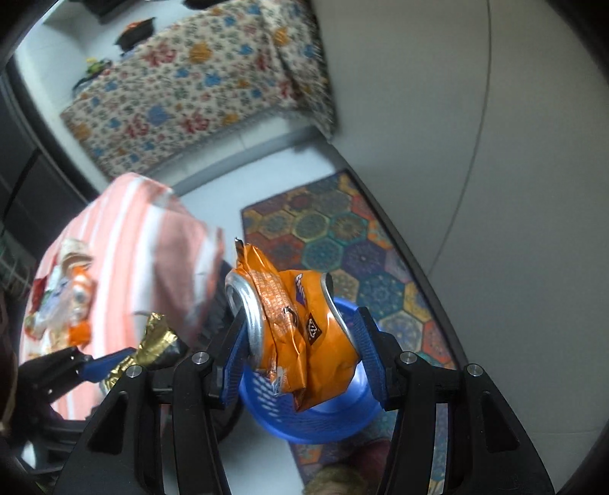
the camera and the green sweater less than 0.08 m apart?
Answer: I don't see the green sweater anywhere in the frame.
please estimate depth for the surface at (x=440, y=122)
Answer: 0.274 m
